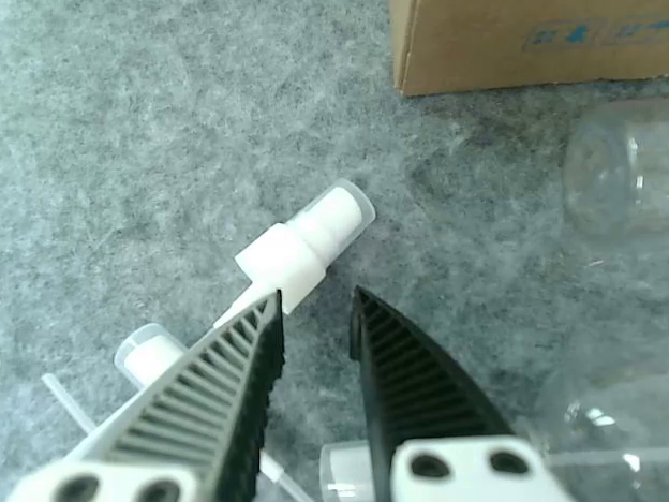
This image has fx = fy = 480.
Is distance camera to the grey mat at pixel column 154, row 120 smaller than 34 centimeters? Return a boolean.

True

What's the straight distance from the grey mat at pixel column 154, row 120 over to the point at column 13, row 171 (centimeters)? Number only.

5.2

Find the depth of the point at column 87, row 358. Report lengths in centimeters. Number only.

15.0

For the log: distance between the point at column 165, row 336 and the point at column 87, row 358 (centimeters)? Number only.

2.8

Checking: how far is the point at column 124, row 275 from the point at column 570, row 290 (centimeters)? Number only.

13.5

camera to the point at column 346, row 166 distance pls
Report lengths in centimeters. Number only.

15.6

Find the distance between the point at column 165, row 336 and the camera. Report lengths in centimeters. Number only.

14.5

